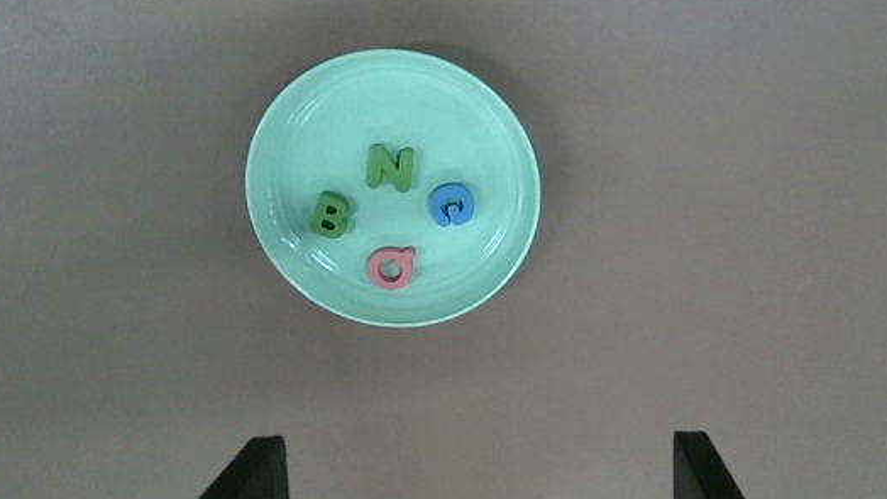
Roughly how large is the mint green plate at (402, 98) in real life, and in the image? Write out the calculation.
Physical size ~ 19.8 cm
Opposite edges: (246, 187), (539, 187)
Apparent size = 539 - 246 = 293 px
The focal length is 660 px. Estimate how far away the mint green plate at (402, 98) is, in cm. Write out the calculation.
Distance from the camera = focal length * physical size / apparent size = 660 * 19.8 / 293 = 44.6 cm
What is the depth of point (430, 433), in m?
0.539
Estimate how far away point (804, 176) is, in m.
0.475
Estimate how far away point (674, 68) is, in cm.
44.5
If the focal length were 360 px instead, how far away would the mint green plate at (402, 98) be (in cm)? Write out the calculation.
Distance from the camera = focal length * physical size / apparent size = 360 * 19.8 / 293 = 24.3 cm
